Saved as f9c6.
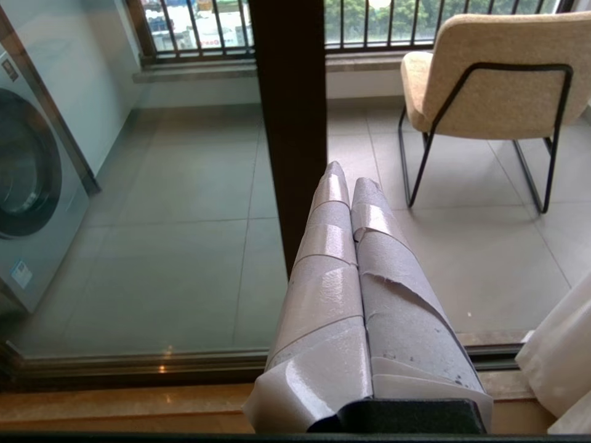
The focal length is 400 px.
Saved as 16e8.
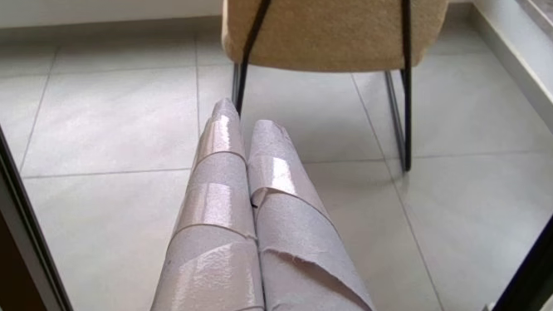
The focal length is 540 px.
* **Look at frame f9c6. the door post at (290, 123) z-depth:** 56.5 cm
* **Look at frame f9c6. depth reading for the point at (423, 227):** 161.3 cm
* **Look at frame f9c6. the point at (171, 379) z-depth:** 116.4 cm
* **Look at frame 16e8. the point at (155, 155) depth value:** 175.3 cm
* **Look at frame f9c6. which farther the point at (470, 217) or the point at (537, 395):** the point at (470, 217)
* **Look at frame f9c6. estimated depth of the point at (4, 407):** 120.1 cm
